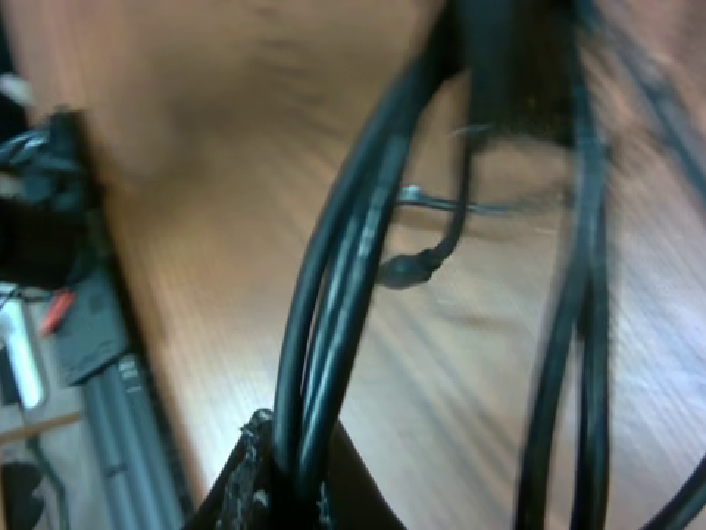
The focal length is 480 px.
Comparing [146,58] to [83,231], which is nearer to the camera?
[83,231]

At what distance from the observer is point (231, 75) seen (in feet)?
1.18

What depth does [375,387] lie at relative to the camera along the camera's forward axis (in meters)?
0.28

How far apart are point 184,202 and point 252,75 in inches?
4.26

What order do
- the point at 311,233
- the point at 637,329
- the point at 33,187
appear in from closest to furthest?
the point at 637,329 < the point at 311,233 < the point at 33,187

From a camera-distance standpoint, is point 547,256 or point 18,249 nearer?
point 547,256

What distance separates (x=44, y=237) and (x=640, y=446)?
376 mm

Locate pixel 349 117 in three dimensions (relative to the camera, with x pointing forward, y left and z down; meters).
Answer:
(0.315, 0.003, -0.098)

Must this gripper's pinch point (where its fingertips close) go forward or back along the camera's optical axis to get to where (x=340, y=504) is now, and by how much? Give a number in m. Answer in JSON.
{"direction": "back", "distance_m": 0.031}

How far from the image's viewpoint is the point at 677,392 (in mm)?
228

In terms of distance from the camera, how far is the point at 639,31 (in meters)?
0.26

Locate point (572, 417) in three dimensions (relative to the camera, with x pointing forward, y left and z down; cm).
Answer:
(24.1, -10.6, 7.4)

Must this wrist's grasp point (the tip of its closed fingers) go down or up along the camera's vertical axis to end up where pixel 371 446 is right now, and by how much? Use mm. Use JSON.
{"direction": "down", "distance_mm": 68}

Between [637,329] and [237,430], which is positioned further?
[237,430]

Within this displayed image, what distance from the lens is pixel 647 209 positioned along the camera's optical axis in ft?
0.80

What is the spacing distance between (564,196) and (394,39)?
0.489 feet

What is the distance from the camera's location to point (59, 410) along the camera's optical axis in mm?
1487

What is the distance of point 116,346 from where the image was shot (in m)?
0.32

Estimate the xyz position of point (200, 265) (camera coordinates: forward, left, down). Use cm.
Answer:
(33.8, 11.1, 0.1)

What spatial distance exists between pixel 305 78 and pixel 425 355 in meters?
0.21

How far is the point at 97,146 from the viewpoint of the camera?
15.87 inches

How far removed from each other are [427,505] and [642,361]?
12.8 centimetres

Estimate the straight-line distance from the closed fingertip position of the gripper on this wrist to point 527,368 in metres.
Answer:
0.18

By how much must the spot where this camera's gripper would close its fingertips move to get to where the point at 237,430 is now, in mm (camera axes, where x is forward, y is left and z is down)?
(209, 66, 73)

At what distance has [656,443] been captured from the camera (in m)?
0.23

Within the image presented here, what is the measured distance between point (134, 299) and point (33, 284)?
7.1cm

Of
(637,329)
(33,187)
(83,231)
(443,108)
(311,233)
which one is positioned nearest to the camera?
(637,329)
